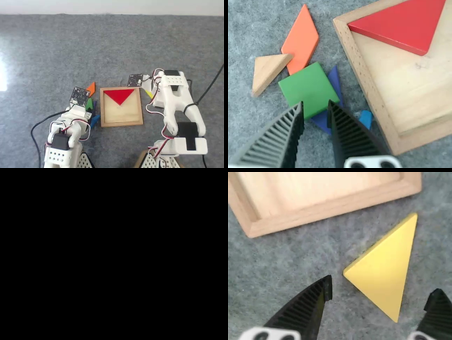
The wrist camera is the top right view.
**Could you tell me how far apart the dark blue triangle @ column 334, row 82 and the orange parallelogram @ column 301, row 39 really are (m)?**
0.048 metres.

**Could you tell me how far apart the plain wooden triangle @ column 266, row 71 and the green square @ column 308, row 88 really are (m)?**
0.042 metres.

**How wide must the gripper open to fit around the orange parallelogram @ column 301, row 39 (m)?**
0.027 metres.

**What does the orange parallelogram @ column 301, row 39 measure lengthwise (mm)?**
50 millimetres.

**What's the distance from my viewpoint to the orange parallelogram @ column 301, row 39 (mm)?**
157 millimetres.

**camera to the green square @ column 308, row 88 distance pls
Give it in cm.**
13.7 centimetres.

